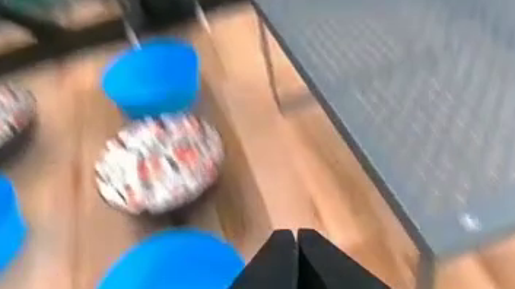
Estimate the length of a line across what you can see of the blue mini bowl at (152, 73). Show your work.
Physical size ≈ 11.4 cm
Edges: (102, 86), (197, 71)
Size in the image = √((197 - 102)² + (86 - 71)²) = 96 px
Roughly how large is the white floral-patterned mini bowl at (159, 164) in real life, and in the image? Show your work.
Physical size ≈ 11.9 cm
Edges: (96, 180), (222, 149)
Size in the image = √((222 - 96)² + (180 - 149)²) = 130 px
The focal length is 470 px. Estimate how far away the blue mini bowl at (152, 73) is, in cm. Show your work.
Depth = focal length × physical size / size in the image = 470 × 11.4 / 96 = 55.8 cm
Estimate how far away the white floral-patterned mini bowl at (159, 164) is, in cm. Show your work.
Depth = focal length × physical size / size in the image = 470 × 11.9 / 130 = 43.0 cm
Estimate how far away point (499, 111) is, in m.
0.28
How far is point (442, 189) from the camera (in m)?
0.24
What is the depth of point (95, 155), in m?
0.54
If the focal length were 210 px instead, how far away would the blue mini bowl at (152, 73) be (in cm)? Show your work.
Depth = focal length × physical size / size in the image = 210 × 11.4 / 96 = 24.9 cm
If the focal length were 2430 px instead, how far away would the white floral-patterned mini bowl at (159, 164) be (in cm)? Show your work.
Depth = focal length × physical size / size in the image = 2430 × 11.9 / 130 = 222.4 cm
